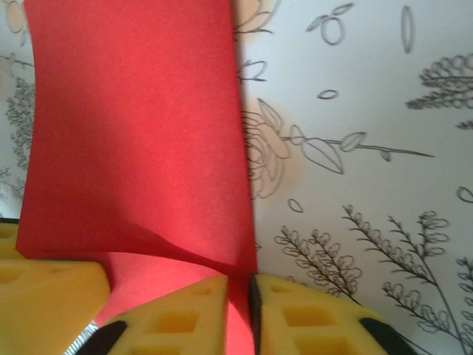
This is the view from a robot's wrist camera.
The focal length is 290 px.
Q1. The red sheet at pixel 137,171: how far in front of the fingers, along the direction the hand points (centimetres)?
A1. ~2.2 centimetres

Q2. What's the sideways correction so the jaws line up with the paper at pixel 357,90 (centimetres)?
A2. 2.5 centimetres to the right

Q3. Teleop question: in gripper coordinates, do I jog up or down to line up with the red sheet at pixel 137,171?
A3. up

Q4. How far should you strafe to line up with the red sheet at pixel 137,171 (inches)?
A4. 1.4 inches to the left

